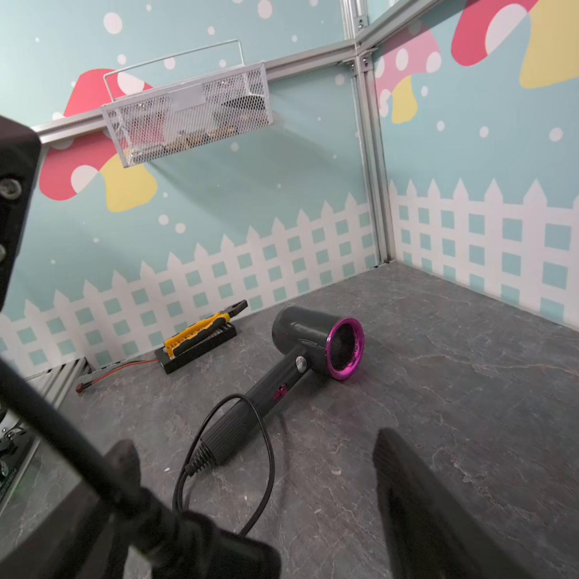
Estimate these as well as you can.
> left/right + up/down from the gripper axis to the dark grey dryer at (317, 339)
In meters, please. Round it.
You'd move 0.08 meters right and 0.16 meters down.
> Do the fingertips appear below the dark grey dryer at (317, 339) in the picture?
Yes.
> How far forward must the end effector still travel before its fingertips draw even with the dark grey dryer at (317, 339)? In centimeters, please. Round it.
It's 27 centimeters.
